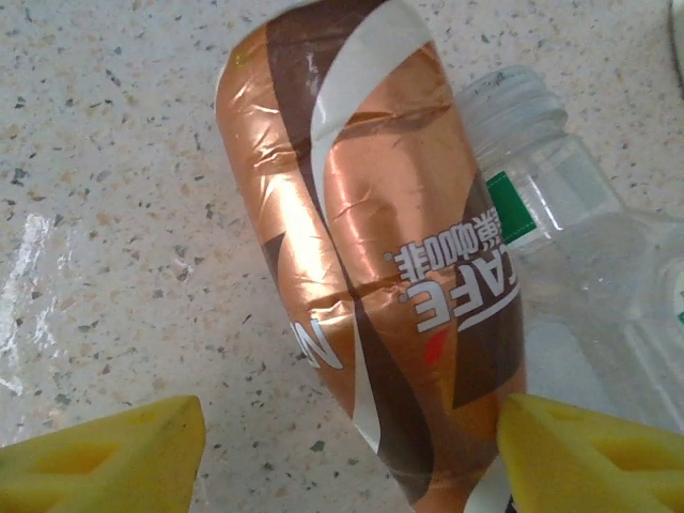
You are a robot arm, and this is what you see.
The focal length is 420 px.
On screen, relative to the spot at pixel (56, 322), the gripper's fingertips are lower.
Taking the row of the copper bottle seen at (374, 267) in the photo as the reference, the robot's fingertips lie below it.
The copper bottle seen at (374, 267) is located 0.035 meters from the end effector's fingertips.
